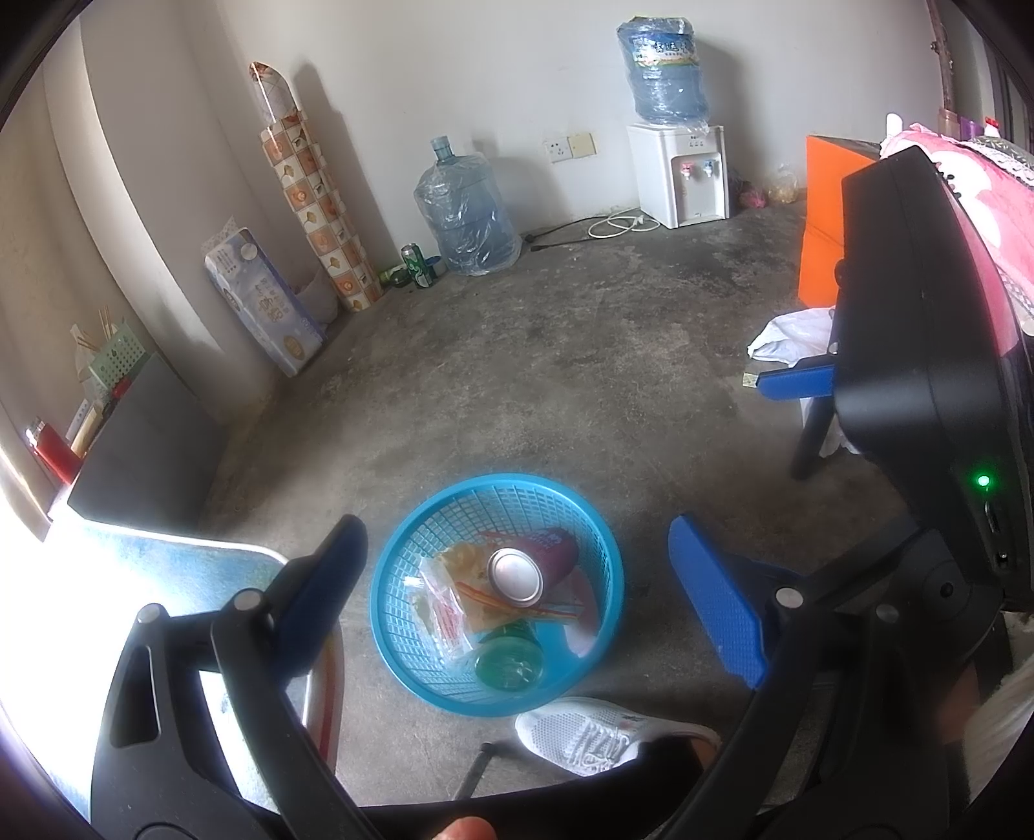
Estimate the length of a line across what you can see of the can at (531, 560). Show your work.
Physical span ≈ 6.1 cm
Opposite edges: (509, 537), (554, 585)
Span in pixels = √((554 - 509)² + (585 - 537)²) = 66 px
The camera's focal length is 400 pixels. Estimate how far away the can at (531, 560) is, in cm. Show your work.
Depth = focal length × physical span / span in pixels = 400 × 6.1 / 66 = 37.0 cm
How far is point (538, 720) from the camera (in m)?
0.36
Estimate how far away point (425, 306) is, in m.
1.17
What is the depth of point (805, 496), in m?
0.47
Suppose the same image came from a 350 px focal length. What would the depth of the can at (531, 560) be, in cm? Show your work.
Depth = focal length × physical span / span in pixels = 350 × 6.1 / 66 = 32.3 cm
